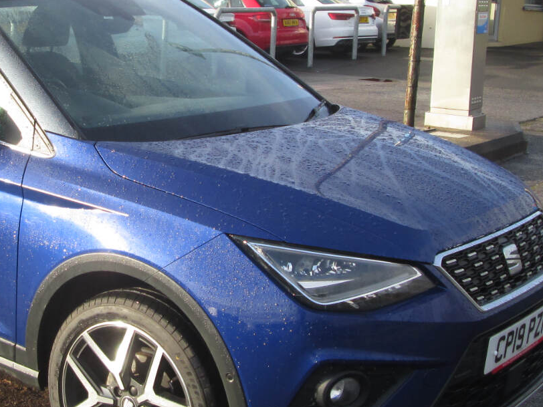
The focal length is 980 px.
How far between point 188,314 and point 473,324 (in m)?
0.82

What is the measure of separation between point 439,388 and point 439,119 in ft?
26.4

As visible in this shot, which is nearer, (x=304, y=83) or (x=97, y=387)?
(x=97, y=387)

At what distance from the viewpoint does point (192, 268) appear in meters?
2.80

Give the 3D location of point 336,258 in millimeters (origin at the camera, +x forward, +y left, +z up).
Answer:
(2817, -179, -154)

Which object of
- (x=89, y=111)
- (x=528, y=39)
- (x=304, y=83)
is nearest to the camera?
(x=89, y=111)

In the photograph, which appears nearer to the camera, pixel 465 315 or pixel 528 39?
pixel 465 315

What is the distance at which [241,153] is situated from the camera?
10.6 ft

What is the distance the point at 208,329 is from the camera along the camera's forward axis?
9.15ft

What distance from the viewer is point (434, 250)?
2926 mm

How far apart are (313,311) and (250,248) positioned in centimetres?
25

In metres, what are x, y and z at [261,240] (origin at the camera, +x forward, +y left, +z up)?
(2.80, 0.03, -0.11)

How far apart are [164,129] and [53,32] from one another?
0.64m

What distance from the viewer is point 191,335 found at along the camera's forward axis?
287 centimetres

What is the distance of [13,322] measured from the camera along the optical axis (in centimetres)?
322

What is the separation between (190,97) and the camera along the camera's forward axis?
146 inches

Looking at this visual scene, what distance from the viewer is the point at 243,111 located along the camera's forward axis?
147 inches

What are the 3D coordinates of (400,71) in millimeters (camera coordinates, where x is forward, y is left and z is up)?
(19736, -2496, 2597)

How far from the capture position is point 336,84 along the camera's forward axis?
16681 mm

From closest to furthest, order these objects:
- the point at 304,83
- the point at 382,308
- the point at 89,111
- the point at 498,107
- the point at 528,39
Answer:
1. the point at 382,308
2. the point at 89,111
3. the point at 304,83
4. the point at 498,107
5. the point at 528,39

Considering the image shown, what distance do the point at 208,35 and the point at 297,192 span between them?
5.19 feet

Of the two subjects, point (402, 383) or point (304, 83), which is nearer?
point (402, 383)

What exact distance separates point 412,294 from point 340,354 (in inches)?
10.9
